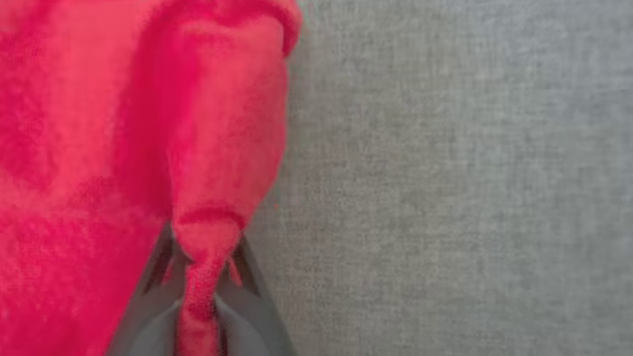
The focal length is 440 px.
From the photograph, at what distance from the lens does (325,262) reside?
0.12m

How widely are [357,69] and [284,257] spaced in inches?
2.04

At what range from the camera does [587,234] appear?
11.2cm

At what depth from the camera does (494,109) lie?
0.376 ft

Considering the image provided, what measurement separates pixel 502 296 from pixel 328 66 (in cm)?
6.9

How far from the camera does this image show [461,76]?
0.12 metres

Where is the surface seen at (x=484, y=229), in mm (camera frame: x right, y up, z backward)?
(38, -12, -114)

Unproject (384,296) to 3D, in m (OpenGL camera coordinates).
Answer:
(0.016, -0.030, -0.116)

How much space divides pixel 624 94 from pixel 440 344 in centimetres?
7.0

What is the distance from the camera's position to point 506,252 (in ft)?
0.37

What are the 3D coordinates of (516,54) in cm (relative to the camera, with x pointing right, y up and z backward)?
(4.6, 2.9, -11.5)

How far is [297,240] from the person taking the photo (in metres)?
0.12

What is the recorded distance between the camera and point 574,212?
113 millimetres

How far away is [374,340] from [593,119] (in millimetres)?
71

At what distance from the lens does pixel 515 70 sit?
11.5 cm

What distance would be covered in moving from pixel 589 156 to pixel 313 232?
64 millimetres

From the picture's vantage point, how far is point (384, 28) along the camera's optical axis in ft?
0.39

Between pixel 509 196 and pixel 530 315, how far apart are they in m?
0.03
